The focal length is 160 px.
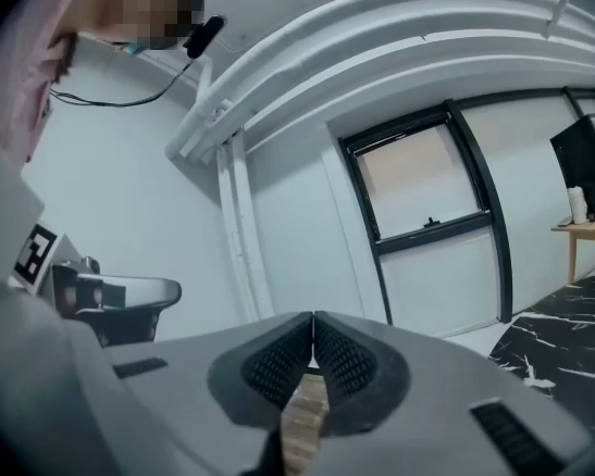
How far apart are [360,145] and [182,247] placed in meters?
1.533

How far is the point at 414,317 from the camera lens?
38.52 inches

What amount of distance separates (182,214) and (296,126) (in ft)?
3.559

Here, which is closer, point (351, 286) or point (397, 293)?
point (351, 286)

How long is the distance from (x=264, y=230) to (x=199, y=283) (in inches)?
25.02

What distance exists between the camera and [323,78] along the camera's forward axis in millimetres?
788

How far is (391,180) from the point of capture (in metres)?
1.040

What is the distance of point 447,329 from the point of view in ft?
2.784

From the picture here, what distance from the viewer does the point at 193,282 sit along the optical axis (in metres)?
1.099

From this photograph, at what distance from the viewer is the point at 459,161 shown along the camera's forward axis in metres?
0.766

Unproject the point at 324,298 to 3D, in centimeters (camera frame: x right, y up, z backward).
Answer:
(17.1, -39.1, -101.7)

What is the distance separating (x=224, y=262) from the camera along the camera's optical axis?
136.5 cm

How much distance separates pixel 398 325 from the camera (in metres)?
1.041

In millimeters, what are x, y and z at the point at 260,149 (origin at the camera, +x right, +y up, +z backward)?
(-313, 721, -1231)

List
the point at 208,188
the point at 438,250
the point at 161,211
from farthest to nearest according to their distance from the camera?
the point at 208,188, the point at 161,211, the point at 438,250

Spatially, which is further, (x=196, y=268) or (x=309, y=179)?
(x=196, y=268)

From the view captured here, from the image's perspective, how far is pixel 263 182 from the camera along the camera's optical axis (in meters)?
1.221

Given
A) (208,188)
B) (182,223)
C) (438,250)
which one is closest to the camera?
(438,250)

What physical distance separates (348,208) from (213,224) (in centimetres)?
112.5

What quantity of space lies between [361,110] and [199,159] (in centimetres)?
136.3

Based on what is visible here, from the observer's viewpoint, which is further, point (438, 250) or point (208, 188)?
point (208, 188)

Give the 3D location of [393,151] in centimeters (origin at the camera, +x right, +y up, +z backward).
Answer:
(70.1, 64.2, -100.3)

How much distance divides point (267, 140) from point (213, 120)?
0.493 m
